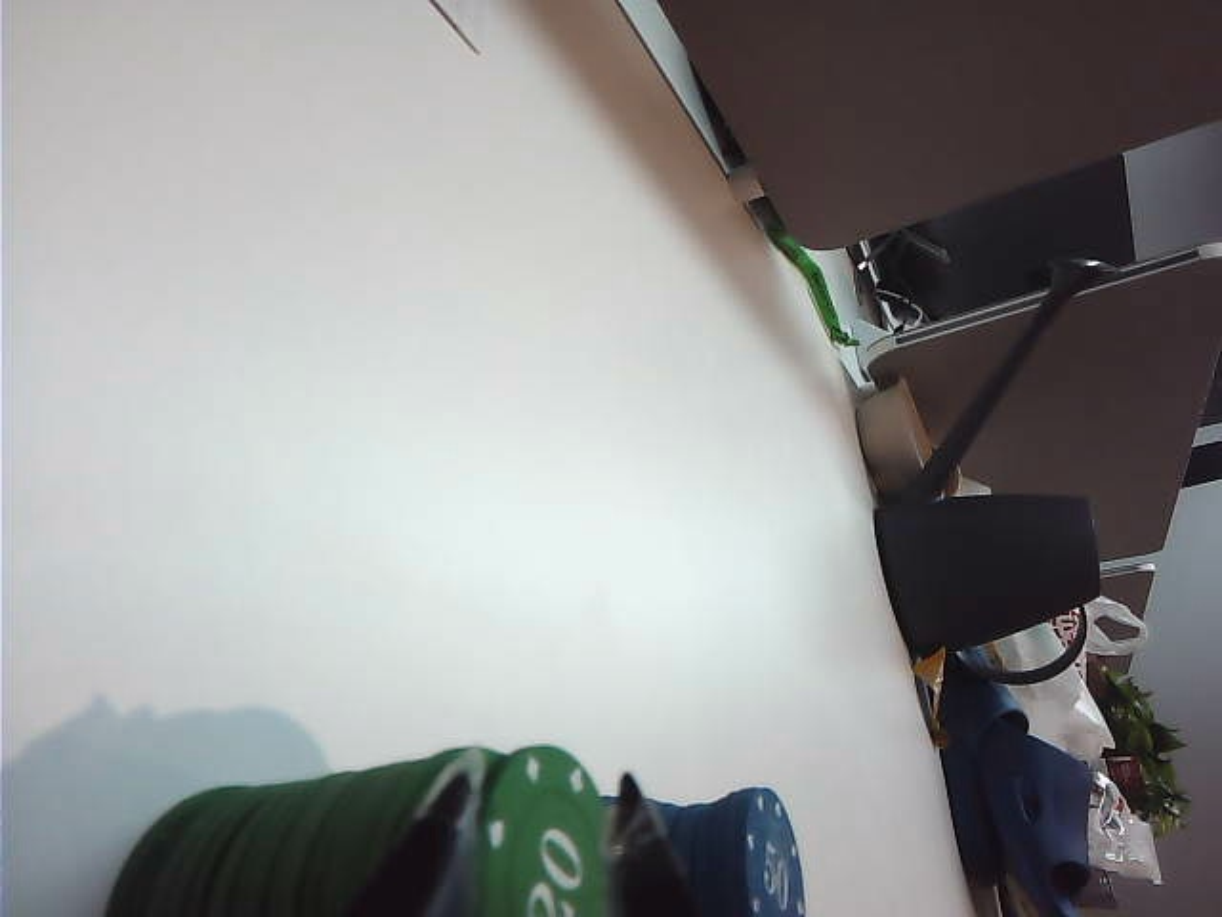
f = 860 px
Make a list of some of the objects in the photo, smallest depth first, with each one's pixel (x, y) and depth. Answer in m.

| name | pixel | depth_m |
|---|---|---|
| black desk lamp | [959, 574] | 0.755 |
| green plastic object | [820, 293] | 0.794 |
| white plastic bag | [1060, 711] | 0.926 |
| white plastic bag | [1119, 841] | 1.009 |
| green potted plant | [1110, 703] | 1.648 |
| white plastic bag | [1098, 642] | 1.673 |

